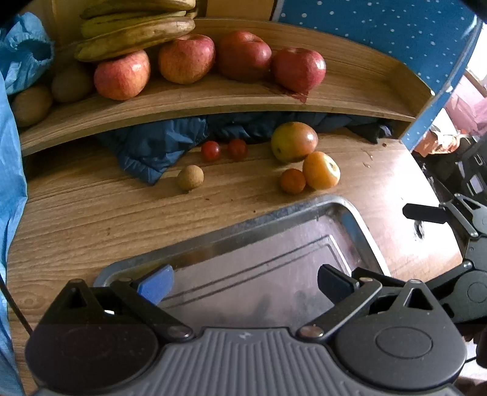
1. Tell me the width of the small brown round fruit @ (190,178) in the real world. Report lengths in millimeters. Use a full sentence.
The width of the small brown round fruit @ (190,178) is 30 mm.
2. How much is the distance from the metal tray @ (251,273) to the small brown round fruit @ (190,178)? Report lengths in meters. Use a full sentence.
Measured in 3D, the distance from the metal tray @ (251,273) to the small brown round fruit @ (190,178) is 0.114 m.
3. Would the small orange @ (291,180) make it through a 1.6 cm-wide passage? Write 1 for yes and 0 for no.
0
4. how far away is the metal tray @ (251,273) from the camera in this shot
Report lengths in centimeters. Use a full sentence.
The camera is separated from the metal tray @ (251,273) by 21.3 cm.
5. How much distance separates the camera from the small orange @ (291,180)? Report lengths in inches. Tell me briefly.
The depth of the small orange @ (291,180) is 9.8 in.
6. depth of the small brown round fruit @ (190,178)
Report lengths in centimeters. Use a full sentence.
The small brown round fruit @ (190,178) appears at a camera distance of 22.6 cm.
